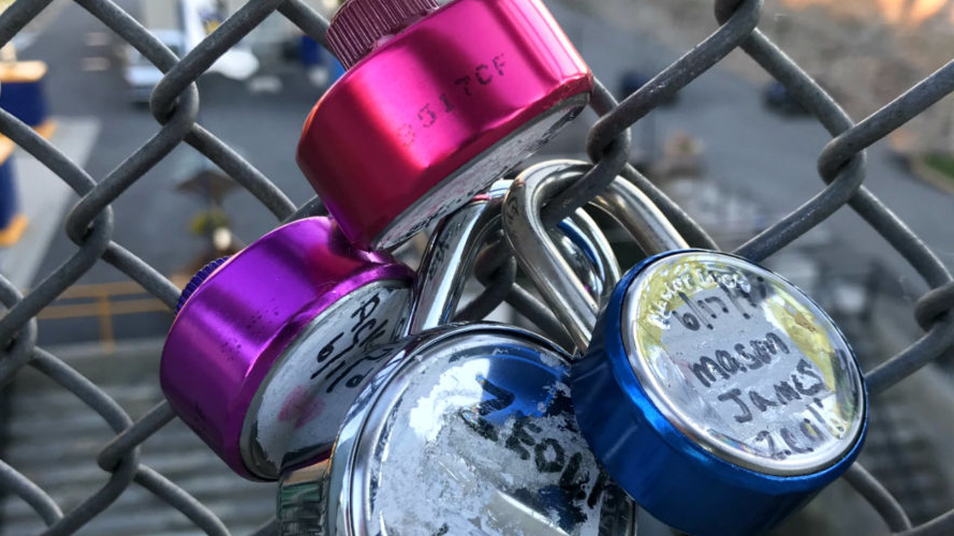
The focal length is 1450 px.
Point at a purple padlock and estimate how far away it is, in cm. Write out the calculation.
Position in the image: (279, 342)
Edges: (199, 434), (361, 252)
Size in pixels = √((361 - 199)² + (434 - 252)²) = 244 px
Actual size ≈ 4.1 cm
Depth = focal length × actual size / size in pixels = 1450 × 4.1 / 244 = 24.4 cm
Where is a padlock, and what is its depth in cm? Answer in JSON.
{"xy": [459, 500], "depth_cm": 22.0}
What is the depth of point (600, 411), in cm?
21.9
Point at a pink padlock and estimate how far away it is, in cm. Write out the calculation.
Position in the image: (435, 102)
Edges: (318, 192), (548, 12)
Size in pixels = √((548 - 318)² + (192 - 12)²) = 292 px
Actual size ≈ 4.4 cm
Depth = focal length × actual size / size in pixels = 1450 × 4.4 / 292 = 21.8 cm
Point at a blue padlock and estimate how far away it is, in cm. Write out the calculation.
Position in the image: (698, 371)
Edges: (520, 177), (813, 493)
Size in pixels = √((813 - 520)² + (493 - 177)²) = 431 px
Actual size ≈ 6.6 cm
Depth = focal length × actual size / size in pixels = 1450 × 6.6 / 431 = 22.2 cm
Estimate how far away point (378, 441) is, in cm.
21.7
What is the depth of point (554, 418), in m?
0.23
